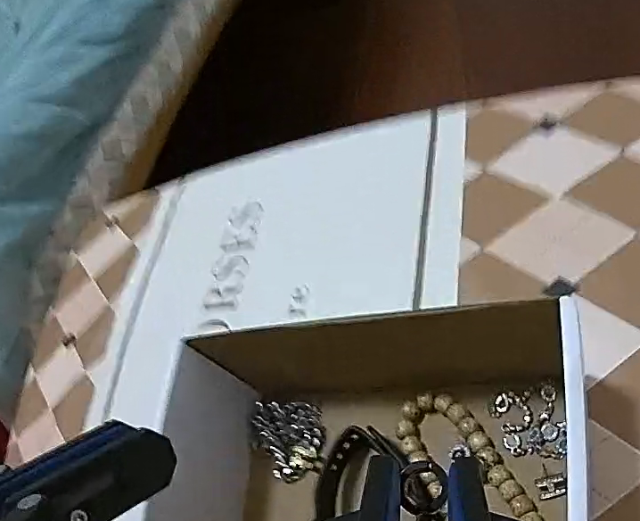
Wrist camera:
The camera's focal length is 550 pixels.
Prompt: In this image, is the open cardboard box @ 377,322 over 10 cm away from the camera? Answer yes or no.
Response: yes

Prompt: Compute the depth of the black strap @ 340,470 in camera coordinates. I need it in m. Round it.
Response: Depth: 0.24 m.

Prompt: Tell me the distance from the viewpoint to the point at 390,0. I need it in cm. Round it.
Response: It's roughly 144 cm from the lens.

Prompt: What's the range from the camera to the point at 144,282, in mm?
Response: Roughly 421 mm.

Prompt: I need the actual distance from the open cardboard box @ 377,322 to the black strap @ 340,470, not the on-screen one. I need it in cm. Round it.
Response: About 8 cm apart.

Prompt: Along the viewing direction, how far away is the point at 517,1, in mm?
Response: Approximately 1183 mm.

